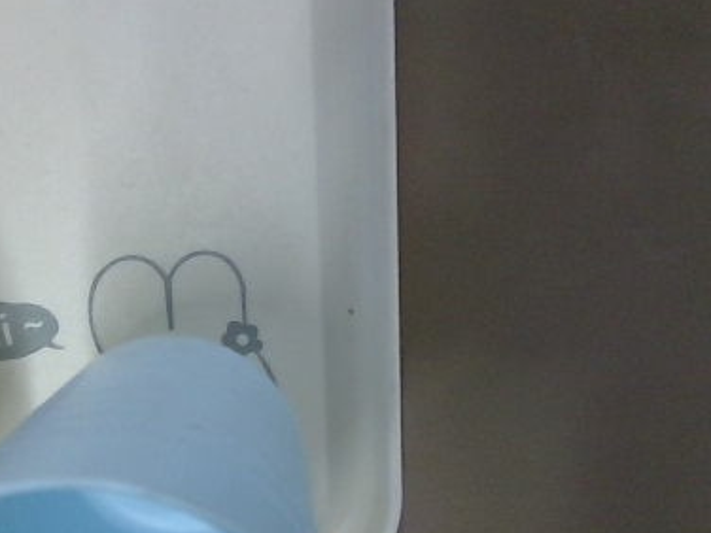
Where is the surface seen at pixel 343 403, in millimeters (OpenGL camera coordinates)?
(-3, -37, -234)

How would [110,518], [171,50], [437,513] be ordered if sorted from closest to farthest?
[110,518] < [171,50] < [437,513]

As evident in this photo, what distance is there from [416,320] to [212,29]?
0.298 ft

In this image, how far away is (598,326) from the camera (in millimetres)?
237

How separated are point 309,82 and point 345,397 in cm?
8.2

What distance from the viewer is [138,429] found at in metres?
0.135

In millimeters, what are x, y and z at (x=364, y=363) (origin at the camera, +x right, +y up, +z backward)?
(2, -26, -231)

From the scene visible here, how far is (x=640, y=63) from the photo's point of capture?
22.6 centimetres

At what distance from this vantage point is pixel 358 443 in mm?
235

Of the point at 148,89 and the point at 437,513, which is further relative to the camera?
the point at 437,513

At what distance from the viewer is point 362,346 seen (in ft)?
0.755

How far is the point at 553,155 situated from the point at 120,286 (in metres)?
0.116

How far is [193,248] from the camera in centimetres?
22.5

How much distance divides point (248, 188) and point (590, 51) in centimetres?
9.1

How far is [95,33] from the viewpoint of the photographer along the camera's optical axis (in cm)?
21.4

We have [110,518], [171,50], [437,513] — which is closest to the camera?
[110,518]

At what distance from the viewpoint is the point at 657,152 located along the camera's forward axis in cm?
23.0

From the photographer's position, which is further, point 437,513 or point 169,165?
point 437,513

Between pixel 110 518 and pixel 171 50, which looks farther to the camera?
pixel 171 50

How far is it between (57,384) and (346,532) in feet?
0.290

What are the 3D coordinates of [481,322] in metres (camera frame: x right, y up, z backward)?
(0.033, -0.015, -0.235)

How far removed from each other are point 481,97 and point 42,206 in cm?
11.5

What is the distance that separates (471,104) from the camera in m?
0.225
